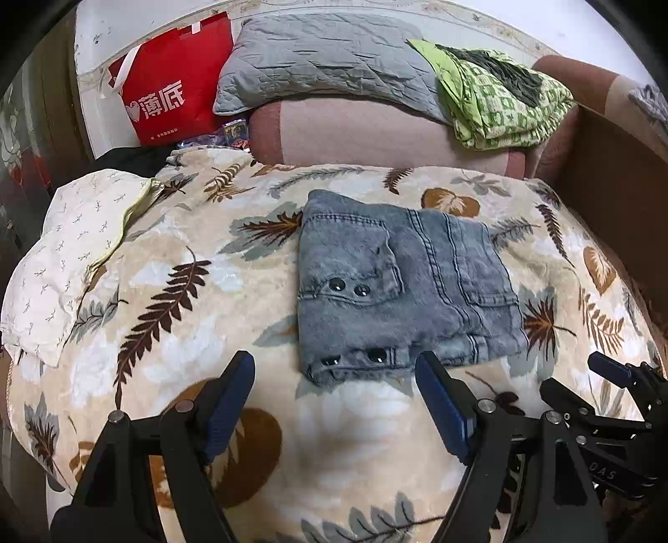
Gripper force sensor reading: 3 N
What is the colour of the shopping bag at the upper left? Red with white markings
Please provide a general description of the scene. A folded denim item lies in the centre of a blanket printed with leaves, with black gripper arms visible in the foreground. Behind it are a red bag, a grey quilted item, and a green patterned cloth, while a pale cloth with a small print lies to the left.
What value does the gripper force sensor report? The gripper force sensor reports a value of 3 N.
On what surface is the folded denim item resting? A leaf-patterned blanket
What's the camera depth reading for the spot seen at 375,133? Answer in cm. It's about 52.8 cm away.
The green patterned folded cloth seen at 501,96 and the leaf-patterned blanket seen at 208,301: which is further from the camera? That's the green patterned folded cloth.
